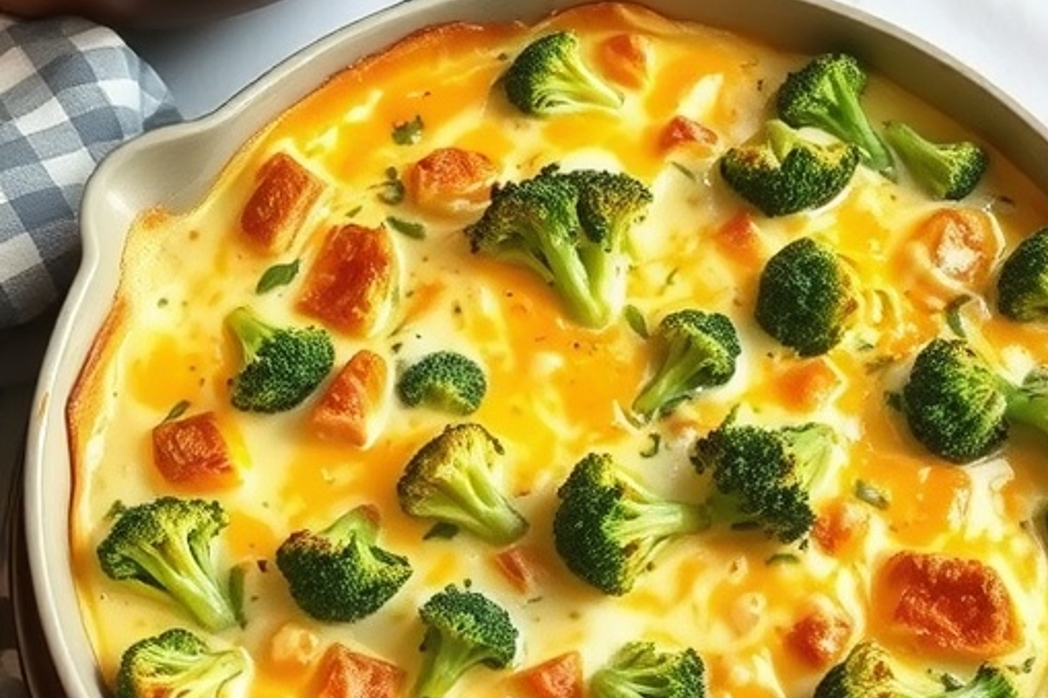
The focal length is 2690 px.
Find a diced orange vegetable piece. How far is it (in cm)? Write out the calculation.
Pixel: (946, 604)
Endpoints: (876, 579), (1018, 629)
Apparent size = √((1018 − 876)² + (629 − 579)²) = 151 px
Physical size ≈ 3.4 cm
Distance from the camera = focal length × physical size / apparent size = 2690 × 3.4 / 151 = 60.6 cm
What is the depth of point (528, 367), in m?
0.648
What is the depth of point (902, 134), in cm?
67.0
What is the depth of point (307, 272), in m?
0.657
